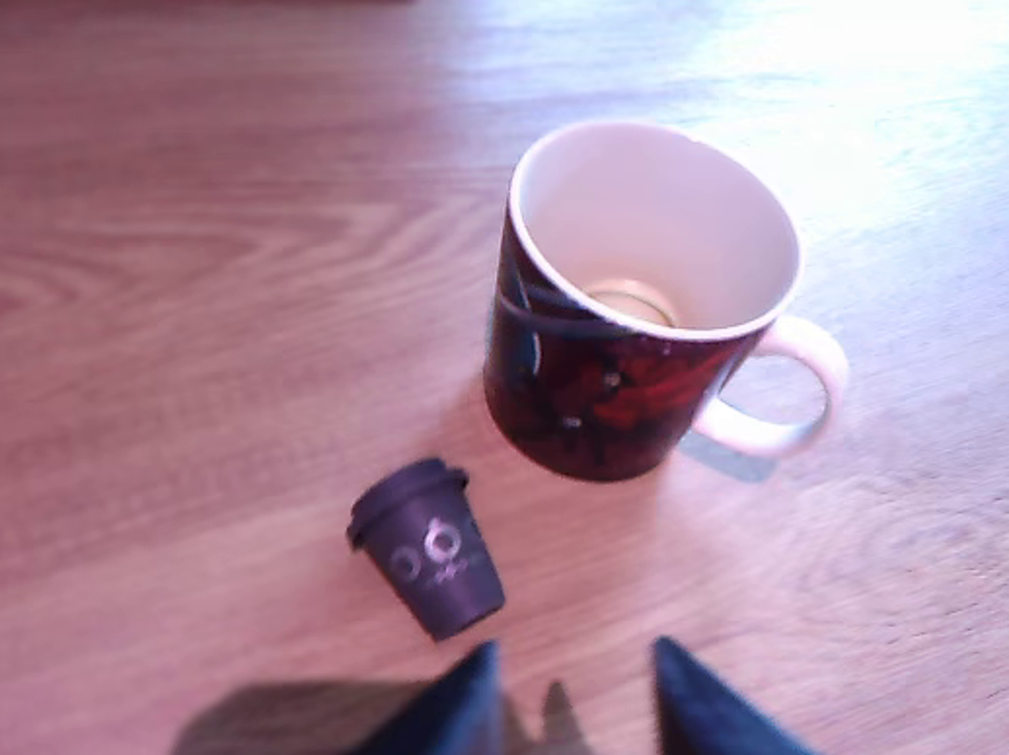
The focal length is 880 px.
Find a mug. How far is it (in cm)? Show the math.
Pixel: (651, 255)
Edge pixels: (665, 129), (665, 456)
Span in the image = 456 - 129 = 327 px
Real span ≈ 9.8 cm
Depth = focal length * real span / span in the image = 880 * 9.8 / 327 = 26.4 cm
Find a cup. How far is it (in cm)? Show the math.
Pixel: (411, 522)
Edge pixels: (389, 475), (470, 623)
Span in the image = sqrt((470 - 389)^2 + (623 - 475)^2) = 169 px
Real span ≈ 4.3 cm
Depth = focal length * real span / span in the image = 880 * 4.3 / 169 = 22.4 cm
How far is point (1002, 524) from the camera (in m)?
0.312
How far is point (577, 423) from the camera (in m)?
0.257
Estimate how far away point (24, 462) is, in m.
0.247
